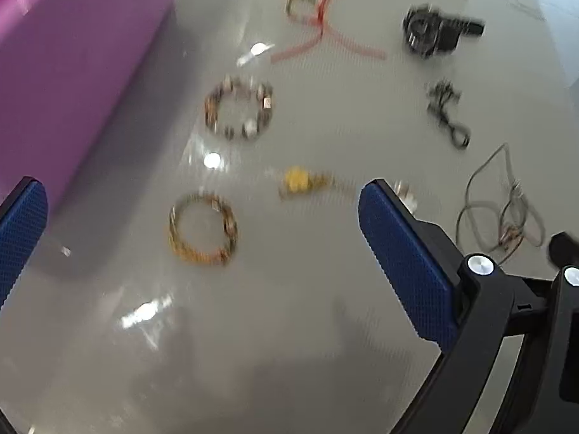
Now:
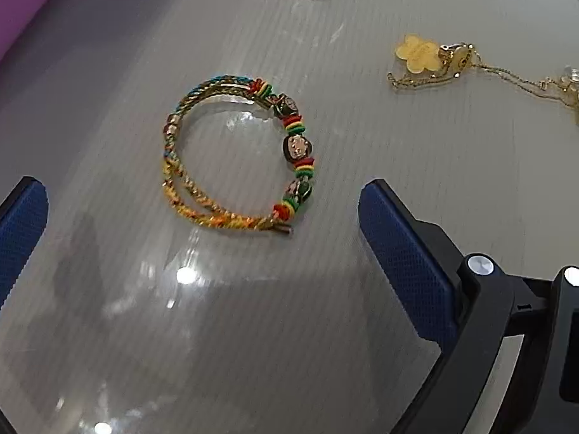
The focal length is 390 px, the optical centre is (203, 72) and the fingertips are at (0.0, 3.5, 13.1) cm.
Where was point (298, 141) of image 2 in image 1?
[231, 225]
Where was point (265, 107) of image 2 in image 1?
[216, 208]
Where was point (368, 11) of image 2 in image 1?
[274, 154]
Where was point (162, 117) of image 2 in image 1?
[166, 210]
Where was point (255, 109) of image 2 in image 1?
[211, 208]
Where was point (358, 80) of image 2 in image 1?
[264, 193]
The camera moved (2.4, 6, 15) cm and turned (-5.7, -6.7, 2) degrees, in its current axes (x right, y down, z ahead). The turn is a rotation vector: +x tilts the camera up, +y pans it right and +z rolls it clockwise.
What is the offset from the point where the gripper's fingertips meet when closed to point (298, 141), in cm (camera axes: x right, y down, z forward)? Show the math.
Match in image 1: (231, 225)
Lens distortion: too large to triangulate
Estimated depth ≈ 12.4 cm
Right of the camera = (x - centre x) · depth / focal length = (298 - 203) · 12.4 / 390 = 3.0 cm
Down from the camera = (y - centre y) · depth / focal length = (141 - 72) · 12.4 / 390 = 2.2 cm
Offset = (right, down, depth) - fingertips = (3.0, 2.2, 12.4) - (0.0, 3.5, 13.1) = (3.0, -1.3, -0.7) cm
Would the fingertips close on that exact spot? maybe
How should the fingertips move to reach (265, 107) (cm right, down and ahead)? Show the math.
Match in image 1: (216, 208)
Lens distortion: too large to triangulate
Estimated depth ≈ 13.8 cm
Right of the camera = (x - centre x) · depth / focal length = (265 - 203) · 13.8 / 390 = 2.2 cm
Down from the camera = (y - centre y) · depth / focal length = (107 - 72) · 13.8 / 390 = 1.2 cm
Offset = (right, down, depth) - fingertips = (2.2, 1.2, 13.8) - (0.0, 3.5, 13.1) = (2.2, -2.3, 0.7) cm
Would the fingertips close on that exact spot? no
